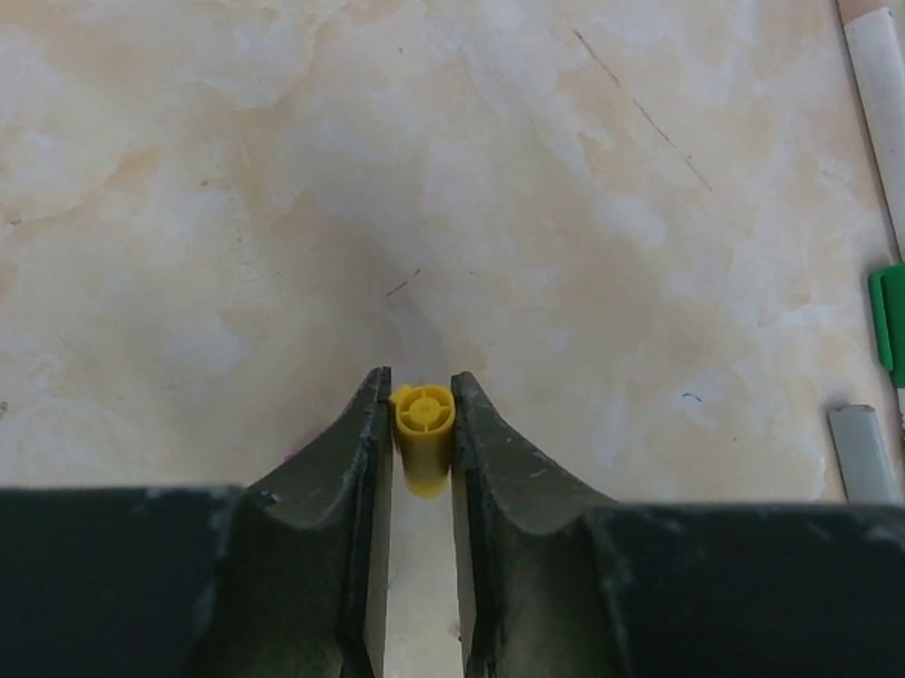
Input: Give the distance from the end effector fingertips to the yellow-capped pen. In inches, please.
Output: 1.3 inches
